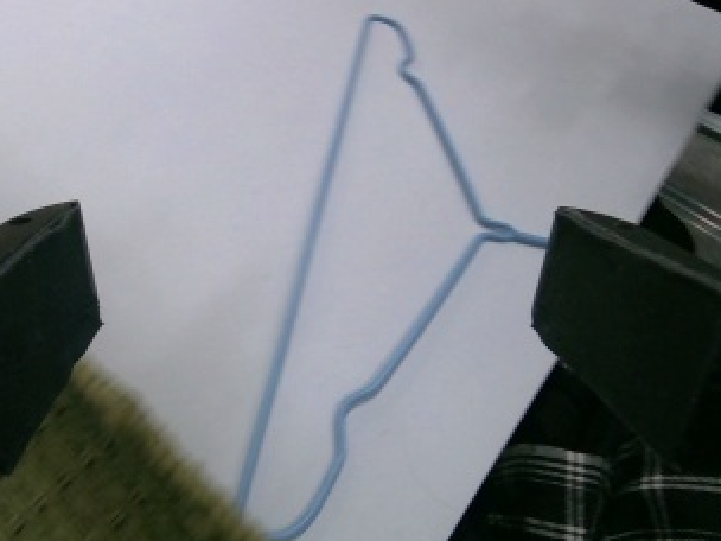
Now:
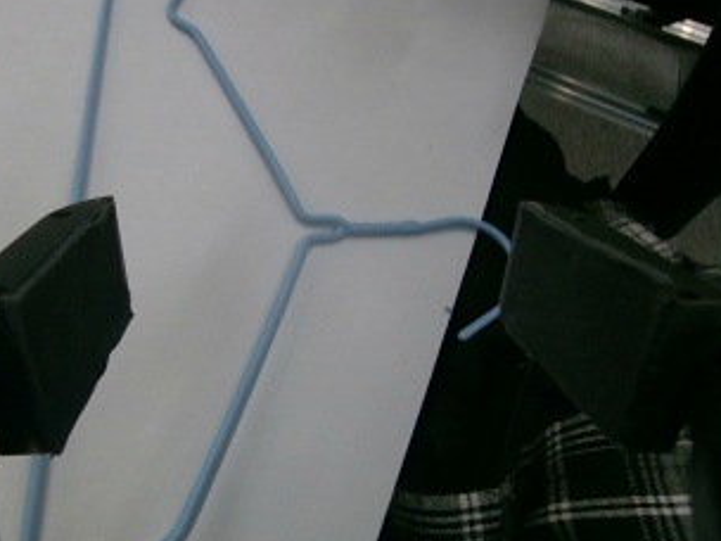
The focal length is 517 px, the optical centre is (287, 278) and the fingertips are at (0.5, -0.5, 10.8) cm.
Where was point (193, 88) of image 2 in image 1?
[412, 122]
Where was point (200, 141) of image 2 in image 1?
[413, 157]
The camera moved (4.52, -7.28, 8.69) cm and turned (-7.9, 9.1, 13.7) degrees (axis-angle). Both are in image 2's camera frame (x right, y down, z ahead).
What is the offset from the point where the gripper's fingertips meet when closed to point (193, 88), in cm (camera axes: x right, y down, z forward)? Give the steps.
In image 1: (412, 122)
Lens distortion: small
Without the rotation = (412, 122) rotated by (7.9, -9.1, -13.7) degrees = (283, 28)
Shift in x = 283 - 193 = 90 px
Pixels from centre = 283 - 287 = -4 px
Depth = (focal length * move right - pixels from centre * move ahead) / shift = (517 * 4.52 - (-4) * 8.69) / 90 = (2336.84 - (-34.76)) / 90 = 2371.6 / 90 = 26.4 cm
Right of the camera = (x - centre x) * depth / focal length = (193 - 287) * 26.4 / 517 = -4.8 cm
Down from the camera = (y - centre y) * depth / focal length = (88 - 278) * 26.4 / 517 = -9.7 cm
From the fingertips = (right, down, depth) - fingertips = (-4.8, -9.7, 26.4) - (0.5, -0.5, 10.8) = (-5.3, -9.2, 15.6) cm
Would closing now pinch that exact spot? no
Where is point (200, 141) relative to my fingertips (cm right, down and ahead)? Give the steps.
In image 1: (413, 157)
Lens distortion: small
Without the rotation = (413, 157) rotated by (7.9, -9.1, -13.7) degrees = (292, 65)
Shift in x = 292 - 200 = 92 px
Pixels from centre = 292 - 287 = 5 px
Depth = (focal length * move right - pixels from centre * move ahead) / shift = (517 * 4.52 - 5 * 8.69) / 92 = (2336.84 - 43.45) / 92 = 2293.39 / 92 = 24.9 cm
Right of the camera = (x - centre x) * depth / focal length = (200 - 287) * 24.9 / 517 = -4.2 cm
Down from the camera = (y - centre y) * depth / focal length = (141 - 278) * 24.9 / 517 = -6.6 cm
From the fingertips = (right, down, depth) - fingertips = (-4.2, -6.6, 24.9) - (0.5, -0.5, 10.8) = (-4.7, -6.1, 14.1) cm
Would closing now pinch that exact spot? no
